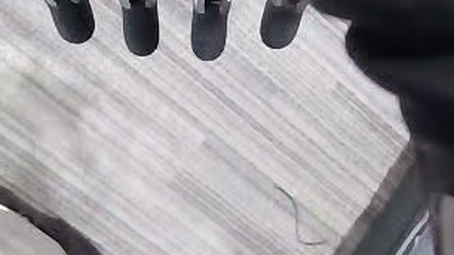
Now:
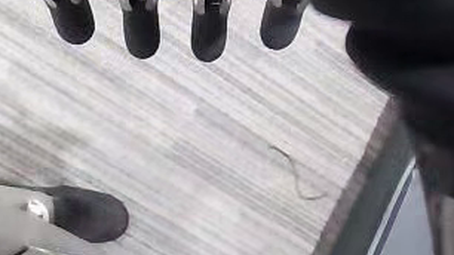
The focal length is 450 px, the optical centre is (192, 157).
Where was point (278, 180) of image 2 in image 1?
[278, 221]
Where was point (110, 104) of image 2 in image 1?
[117, 128]
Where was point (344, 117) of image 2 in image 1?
[355, 164]
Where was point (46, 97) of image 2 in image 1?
[54, 114]
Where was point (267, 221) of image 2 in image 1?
out of view
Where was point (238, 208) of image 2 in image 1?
[234, 245]
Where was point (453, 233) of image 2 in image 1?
on the gripper
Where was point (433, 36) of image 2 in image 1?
on the gripper
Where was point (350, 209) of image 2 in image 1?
out of view
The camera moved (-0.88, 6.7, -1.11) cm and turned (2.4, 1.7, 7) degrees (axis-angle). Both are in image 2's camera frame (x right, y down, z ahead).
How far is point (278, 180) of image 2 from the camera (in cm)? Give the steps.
Same point in image 1: (278, 221)
Lens distortion: small
Corrected for the turn = (278, 221) rotated by (-2.4, -1.7, -7) degrees = (273, 230)
Shift in y = 230 - 180 = 50 px
Pixels from centre = 230 - 157 = 73 px
Depth = (focal length * move down - pixels from centre * move ahead) / shift = (450 * 6.7 - 73 * (-1.11)) / 50 = (3015 - (-81.03)) / 50 = 3096.03 / 50 = 61.9 cm
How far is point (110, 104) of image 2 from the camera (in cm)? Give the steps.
Same point in image 1: (117, 128)
Lens distortion: small
Corrected for the turn = (117, 128) rotated by (-2.4, -1.7, -7) degrees = (102, 157)
Shift in y = 157 - 104 = 53 px
Pixels from centre = 157 - 157 = 0 px
Depth = (focal length * move down - pixels from centre * move ahead) / shift = (450 * 6.7 - 0 * (-1.11)) / 53 = (3015 - 0) / 53 = 3015 / 53 = 56.9 cm
